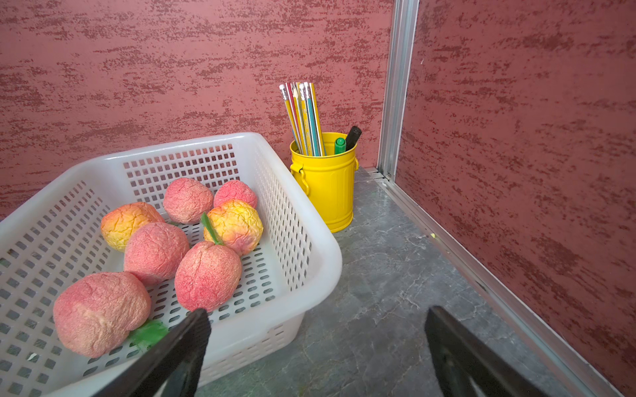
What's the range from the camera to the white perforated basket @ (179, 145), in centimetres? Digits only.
35.5

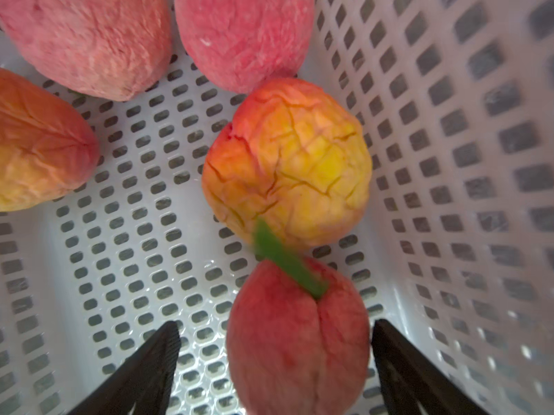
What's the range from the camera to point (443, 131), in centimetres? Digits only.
7.8

